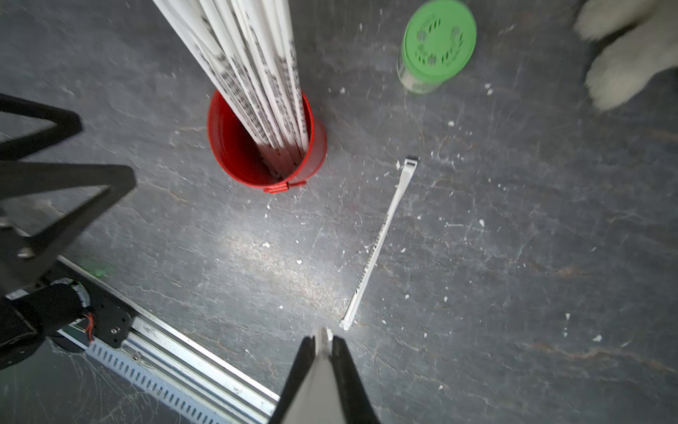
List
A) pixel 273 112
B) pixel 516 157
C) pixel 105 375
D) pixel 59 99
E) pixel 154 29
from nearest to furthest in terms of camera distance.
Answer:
pixel 273 112 < pixel 516 157 < pixel 154 29 < pixel 59 99 < pixel 105 375

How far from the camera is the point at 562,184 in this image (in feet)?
0.933

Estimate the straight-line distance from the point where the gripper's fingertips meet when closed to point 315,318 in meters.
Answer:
0.271

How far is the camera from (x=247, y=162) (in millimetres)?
259

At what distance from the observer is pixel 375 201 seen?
313 mm

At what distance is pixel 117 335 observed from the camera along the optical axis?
0.382 metres

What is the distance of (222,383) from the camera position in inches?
15.07

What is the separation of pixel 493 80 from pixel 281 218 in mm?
304

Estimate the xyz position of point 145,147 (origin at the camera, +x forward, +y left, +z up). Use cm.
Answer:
(33.8, 25.8, 8.6)

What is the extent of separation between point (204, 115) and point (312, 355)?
1.095 feet

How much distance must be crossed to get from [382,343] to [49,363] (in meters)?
0.574

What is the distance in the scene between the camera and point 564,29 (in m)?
0.261

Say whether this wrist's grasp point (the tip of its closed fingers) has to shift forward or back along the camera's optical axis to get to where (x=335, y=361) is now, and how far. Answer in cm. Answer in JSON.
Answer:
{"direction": "back", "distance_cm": 1.8}

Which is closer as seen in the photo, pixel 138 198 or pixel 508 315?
pixel 508 315

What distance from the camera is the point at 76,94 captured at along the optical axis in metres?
0.338

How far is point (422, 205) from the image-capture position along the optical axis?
0.307 metres

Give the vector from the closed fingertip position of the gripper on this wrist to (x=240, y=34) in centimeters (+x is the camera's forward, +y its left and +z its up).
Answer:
(6.0, 5.7, 15.9)

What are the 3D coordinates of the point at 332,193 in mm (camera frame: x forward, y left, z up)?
(318, -7, 24)

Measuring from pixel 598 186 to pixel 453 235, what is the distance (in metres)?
0.169

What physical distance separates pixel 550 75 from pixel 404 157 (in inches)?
7.00

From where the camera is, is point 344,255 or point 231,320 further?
point 231,320

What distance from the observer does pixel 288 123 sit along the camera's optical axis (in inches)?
8.74

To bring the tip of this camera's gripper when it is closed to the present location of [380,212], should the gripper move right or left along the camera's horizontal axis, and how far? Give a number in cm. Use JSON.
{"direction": "right", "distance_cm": 7.1}

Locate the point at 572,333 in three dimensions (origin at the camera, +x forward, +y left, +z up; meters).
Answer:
(0.310, -0.322, -0.148)

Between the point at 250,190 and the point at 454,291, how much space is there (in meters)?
0.305

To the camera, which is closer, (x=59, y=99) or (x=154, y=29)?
(x=154, y=29)

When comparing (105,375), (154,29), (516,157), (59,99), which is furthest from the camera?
(105,375)
